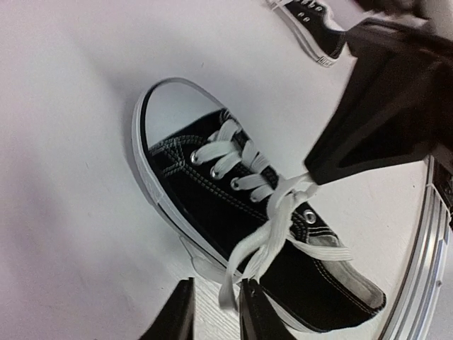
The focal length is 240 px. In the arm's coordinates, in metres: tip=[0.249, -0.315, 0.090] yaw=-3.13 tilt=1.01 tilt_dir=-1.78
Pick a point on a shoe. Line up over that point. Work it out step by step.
Shoe: at (219, 191)
Going straight down, the gripper lands at: (185, 289)
Offset right in the image ≈ 0.014 m
Offset up in the image ≈ 0.066 m
Image right, in the arm's axes = (cos(yaw), sin(yaw)) = (cos(-3.13), sin(-3.13)) = (-1.000, -0.012)
Image up, in the arm's axes = (-sin(yaw), cos(yaw)) = (0.012, -1.000)
Move = offset right * image right + offset up * image up = 0.014 * (-1.000, -0.012) + 0.066 * (0.012, -1.000) = (-0.013, -0.066) m
Target = tip + move = (0.249, -0.315) + (-0.013, -0.066) = (0.236, -0.381) m
Length of the move = sqrt((-0.013)^2 + (-0.066)^2) = 0.067 m
Lined up before the move (within 0.02 m)? 0.067 >= 0.02, so no
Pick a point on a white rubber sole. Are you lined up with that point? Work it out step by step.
White rubber sole: at (163, 202)
Going straight down, the gripper lands at: (185, 289)
Offset right in the image ≈ -0.023 m
Offset up in the image ≈ 0.059 m
Image right, in the arm's axes = (cos(yaw), sin(yaw)) = (cos(-3.13), sin(-3.13)) = (-1.000, -0.012)
Image up, in the arm's axes = (-sin(yaw), cos(yaw)) = (0.012, -1.000)
Move = offset right * image right + offset up * image up = -0.023 * (-1.000, -0.012) + 0.059 * (0.012, -1.000) = (0.024, -0.059) m
Target = tip + move = (0.249, -0.315) + (0.024, -0.059) = (0.273, -0.374) m
Length of the move = sqrt(0.024^2 + (-0.059)^2) = 0.064 m
Lined up (within 0.02 m)? 0.064 >= 0.02, so no
